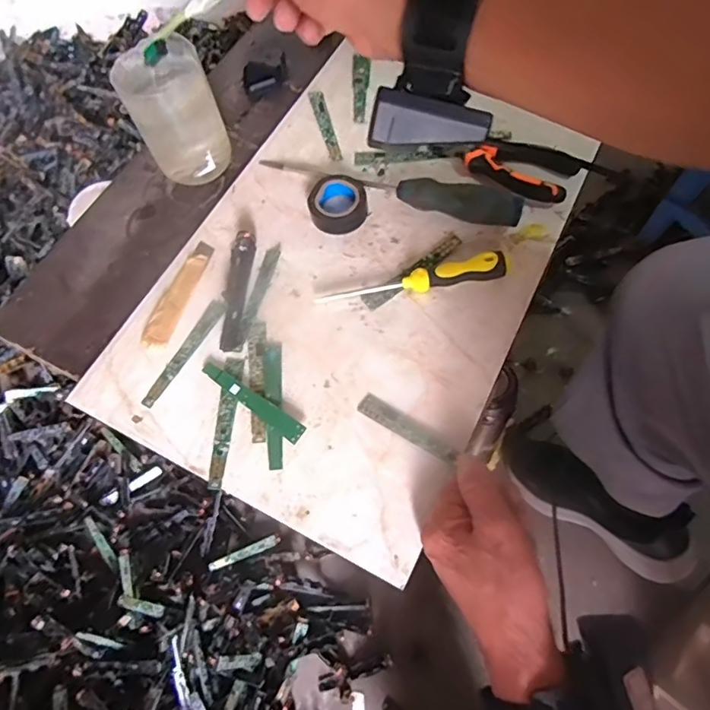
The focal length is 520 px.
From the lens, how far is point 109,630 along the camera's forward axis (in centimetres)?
69.9

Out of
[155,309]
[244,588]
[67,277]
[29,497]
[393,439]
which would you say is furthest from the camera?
[29,497]

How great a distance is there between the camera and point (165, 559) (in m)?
0.75

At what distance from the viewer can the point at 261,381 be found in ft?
1.31

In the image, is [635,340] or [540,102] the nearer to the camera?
[540,102]

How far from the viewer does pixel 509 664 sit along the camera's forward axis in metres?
0.27

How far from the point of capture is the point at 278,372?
0.40m

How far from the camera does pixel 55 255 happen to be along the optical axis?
49.0 centimetres

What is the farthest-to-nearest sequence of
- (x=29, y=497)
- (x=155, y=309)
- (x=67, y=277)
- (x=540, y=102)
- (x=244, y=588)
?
(x=29, y=497), (x=244, y=588), (x=67, y=277), (x=155, y=309), (x=540, y=102)

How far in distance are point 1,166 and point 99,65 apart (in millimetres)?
302

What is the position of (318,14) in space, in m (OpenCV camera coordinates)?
(-0.021, -0.198, 0.300)

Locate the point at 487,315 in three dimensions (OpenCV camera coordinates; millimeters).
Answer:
(105, -31, 410)

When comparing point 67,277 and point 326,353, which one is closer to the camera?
point 326,353

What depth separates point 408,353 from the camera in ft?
1.31

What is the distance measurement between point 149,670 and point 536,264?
693mm

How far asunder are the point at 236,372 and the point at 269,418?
5.1 cm

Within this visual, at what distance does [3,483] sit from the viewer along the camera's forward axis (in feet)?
2.68

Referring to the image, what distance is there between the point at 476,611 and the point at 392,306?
0.23 m

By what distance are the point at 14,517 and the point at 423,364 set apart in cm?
73.0

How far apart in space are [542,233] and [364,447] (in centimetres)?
23.7

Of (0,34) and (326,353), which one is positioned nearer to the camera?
(326,353)

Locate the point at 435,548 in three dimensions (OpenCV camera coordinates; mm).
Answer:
(49, 119, 317)

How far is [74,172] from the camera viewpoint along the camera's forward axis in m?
1.03
